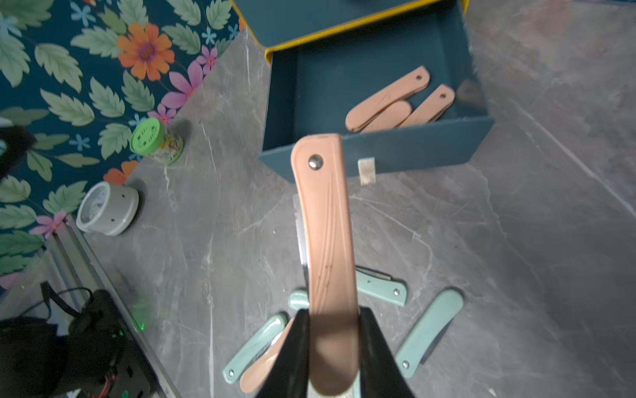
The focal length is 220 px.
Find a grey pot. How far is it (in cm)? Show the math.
Position in the image: (106, 208)
Endpoints: (80, 203), (135, 215)
Size in pixels = √((135 − 80)² + (215 − 203)²) = 56 px
Real size ≈ 9.5 cm
Depth = focal length × real size / size in pixels = 220 × 9.5 / 56 = 37.3 cm
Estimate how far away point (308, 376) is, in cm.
8.5
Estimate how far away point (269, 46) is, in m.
0.218
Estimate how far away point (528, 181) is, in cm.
25.7
